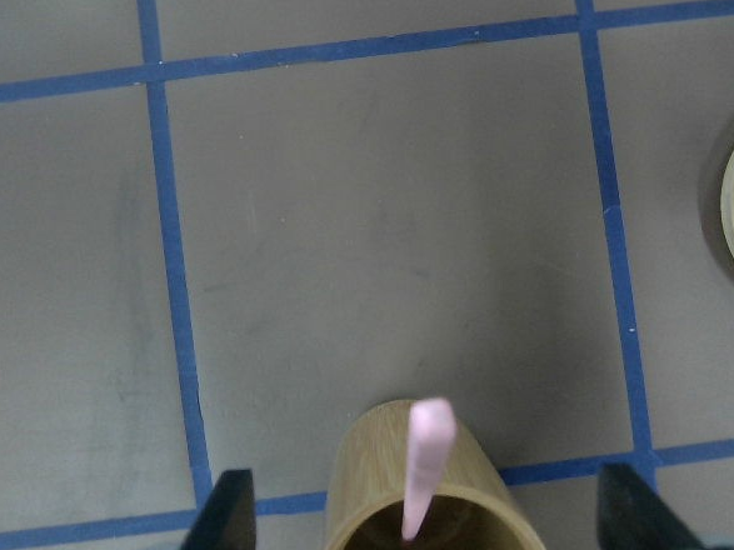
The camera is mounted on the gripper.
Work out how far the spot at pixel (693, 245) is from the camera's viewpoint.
About 30.9cm from the camera.
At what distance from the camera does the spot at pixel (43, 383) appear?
That's 31.2cm.
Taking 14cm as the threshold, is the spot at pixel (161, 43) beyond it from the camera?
Yes
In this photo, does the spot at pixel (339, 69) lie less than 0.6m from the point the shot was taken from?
Yes
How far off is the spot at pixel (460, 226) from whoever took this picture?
It's 31.0cm away.
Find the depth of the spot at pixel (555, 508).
30.9cm or so.
